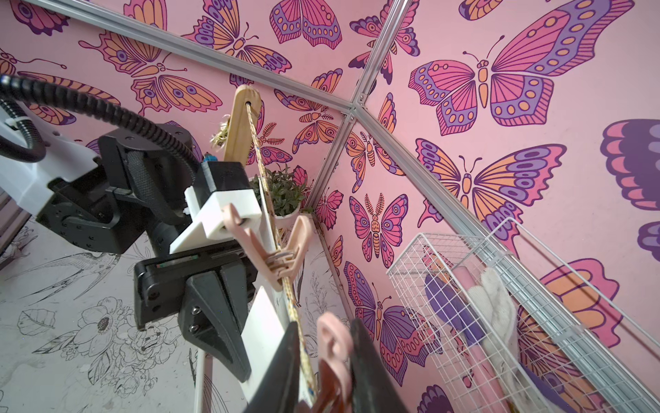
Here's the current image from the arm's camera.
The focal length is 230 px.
Would the hand remain short of the pink clothespin at pixel column 278, row 264 following a 0.02 m forward move along its axis? Write 1 for yes and 0 for no.
1
